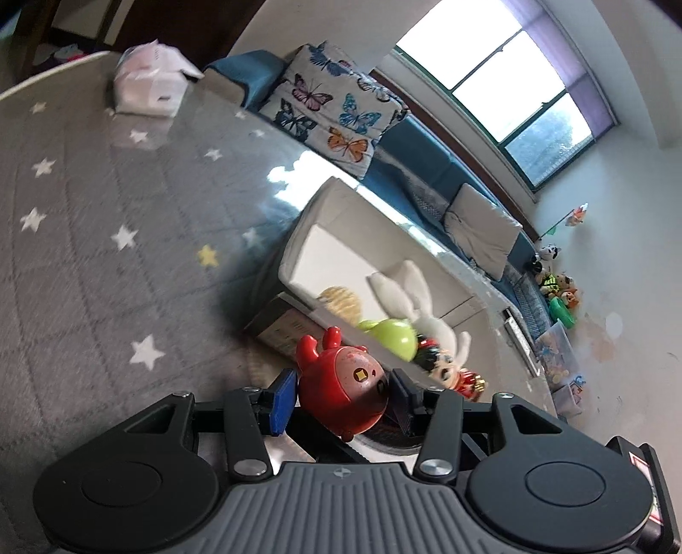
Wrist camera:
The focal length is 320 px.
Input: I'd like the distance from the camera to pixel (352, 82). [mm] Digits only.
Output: 1345
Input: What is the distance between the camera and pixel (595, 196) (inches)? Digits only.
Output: 83.0
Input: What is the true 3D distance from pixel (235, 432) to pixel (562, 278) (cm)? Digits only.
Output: 269.9
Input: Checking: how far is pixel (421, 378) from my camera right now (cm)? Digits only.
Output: 22.2
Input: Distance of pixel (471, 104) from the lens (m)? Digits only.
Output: 2.310
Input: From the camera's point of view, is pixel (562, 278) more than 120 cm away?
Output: yes
